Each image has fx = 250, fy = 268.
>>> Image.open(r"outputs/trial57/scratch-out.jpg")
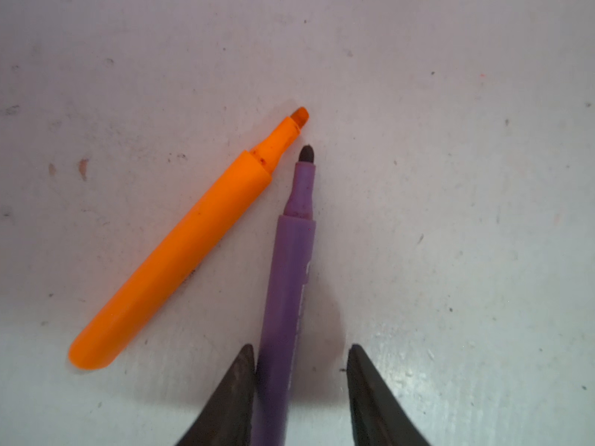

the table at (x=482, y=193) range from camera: 102 mm
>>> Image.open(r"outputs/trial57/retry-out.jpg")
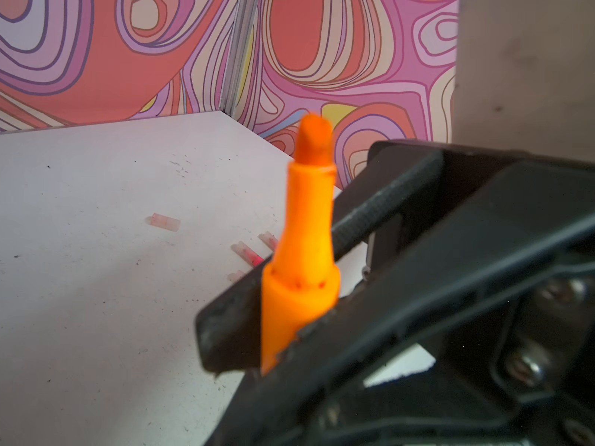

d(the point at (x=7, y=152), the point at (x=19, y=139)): 38 mm
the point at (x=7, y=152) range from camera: 353 mm
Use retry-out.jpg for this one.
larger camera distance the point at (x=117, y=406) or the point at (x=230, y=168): the point at (x=230, y=168)
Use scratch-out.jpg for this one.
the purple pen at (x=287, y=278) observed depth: 92 mm
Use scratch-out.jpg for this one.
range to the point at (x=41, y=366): 104 mm
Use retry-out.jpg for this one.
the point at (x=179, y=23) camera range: 549 mm
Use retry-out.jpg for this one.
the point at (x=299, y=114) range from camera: 712 mm
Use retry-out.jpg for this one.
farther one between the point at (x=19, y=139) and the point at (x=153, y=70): the point at (x=153, y=70)
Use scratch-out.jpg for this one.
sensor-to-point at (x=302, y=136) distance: 101 mm
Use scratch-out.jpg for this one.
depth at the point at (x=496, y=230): 102 mm
